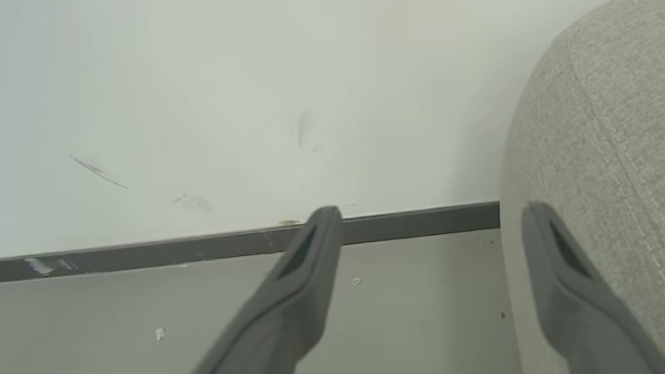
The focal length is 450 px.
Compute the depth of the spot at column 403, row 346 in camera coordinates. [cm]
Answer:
47.3 cm or so.
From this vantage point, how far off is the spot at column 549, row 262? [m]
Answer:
It's about 0.080 m away.
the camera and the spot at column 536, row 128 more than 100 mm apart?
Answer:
Yes
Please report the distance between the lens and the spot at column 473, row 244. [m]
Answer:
Roughly 0.540 m from the viewpoint.
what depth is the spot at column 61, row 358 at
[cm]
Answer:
Close to 60.0 cm.
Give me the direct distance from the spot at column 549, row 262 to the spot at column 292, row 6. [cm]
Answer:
It's about 35.7 cm.
